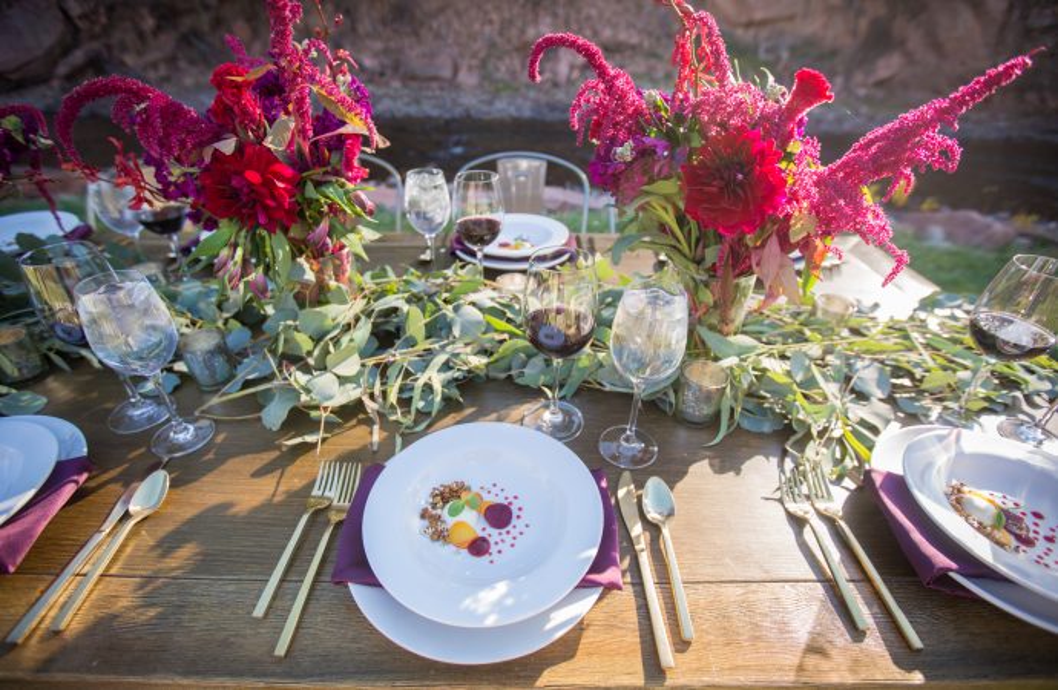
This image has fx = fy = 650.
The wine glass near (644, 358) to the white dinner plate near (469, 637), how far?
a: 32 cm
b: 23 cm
a
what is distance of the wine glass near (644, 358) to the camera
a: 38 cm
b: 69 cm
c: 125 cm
b
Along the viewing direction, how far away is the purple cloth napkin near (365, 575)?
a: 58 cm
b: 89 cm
a
